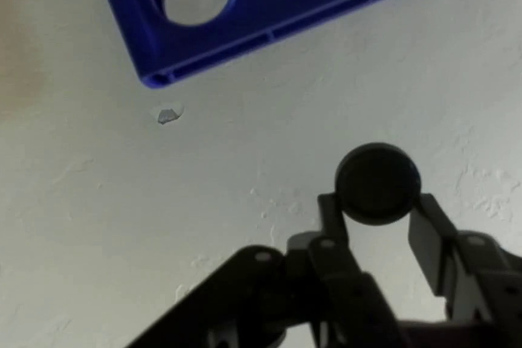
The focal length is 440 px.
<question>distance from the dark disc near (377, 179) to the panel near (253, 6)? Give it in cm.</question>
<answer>Somewhere around 7.6 cm.</answer>
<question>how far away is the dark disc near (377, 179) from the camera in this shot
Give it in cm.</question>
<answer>The camera is 16.7 cm from the dark disc near (377, 179).</answer>
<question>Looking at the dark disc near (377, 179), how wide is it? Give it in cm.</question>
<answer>About 3.2 cm across.</answer>
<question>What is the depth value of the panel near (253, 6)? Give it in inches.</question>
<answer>The depth is 5.4 in.</answer>
